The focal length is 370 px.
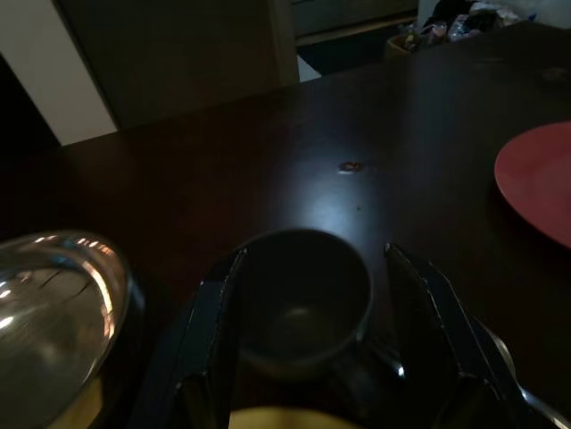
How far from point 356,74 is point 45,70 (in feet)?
2.60

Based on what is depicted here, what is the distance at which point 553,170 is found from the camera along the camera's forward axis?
0.35m

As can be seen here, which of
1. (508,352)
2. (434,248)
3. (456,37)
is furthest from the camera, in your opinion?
(456,37)

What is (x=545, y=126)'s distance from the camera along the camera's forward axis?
37.9 cm

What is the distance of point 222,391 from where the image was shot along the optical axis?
0.07m

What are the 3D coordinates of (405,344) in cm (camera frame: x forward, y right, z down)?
(8.9, 2.9, 3.2)

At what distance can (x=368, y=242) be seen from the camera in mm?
313

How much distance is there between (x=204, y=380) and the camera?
67 millimetres

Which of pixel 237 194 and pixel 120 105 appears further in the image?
pixel 120 105

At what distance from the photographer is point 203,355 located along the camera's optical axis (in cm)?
6.9

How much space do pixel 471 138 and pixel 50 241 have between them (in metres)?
0.43

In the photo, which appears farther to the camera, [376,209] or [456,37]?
[456,37]

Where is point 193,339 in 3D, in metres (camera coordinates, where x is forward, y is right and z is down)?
(0.072, -0.019, 0.025)

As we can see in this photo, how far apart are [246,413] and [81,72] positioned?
100.2 cm

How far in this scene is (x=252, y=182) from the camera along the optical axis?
1.293 ft

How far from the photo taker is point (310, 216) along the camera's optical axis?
345 mm

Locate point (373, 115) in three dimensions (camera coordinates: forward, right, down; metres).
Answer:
(0.474, 0.112, -0.129)

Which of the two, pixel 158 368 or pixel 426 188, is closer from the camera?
pixel 158 368

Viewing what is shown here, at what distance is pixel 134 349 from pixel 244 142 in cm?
29.2

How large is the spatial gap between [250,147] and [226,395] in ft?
1.29

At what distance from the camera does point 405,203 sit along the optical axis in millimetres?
342

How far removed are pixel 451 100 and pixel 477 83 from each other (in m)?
0.07

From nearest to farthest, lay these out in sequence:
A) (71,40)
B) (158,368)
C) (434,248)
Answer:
1. (158,368)
2. (434,248)
3. (71,40)
